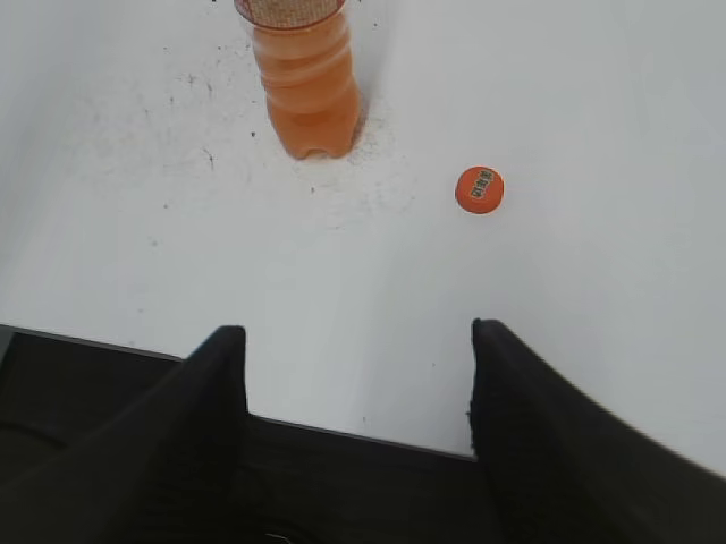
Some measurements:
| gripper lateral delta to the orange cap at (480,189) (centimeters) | 8 to the right |
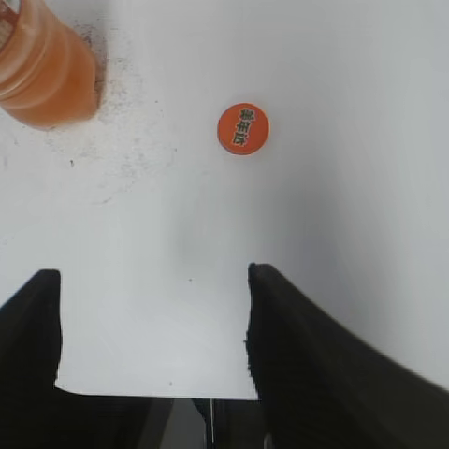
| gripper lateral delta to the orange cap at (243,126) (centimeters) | 5 to the right |
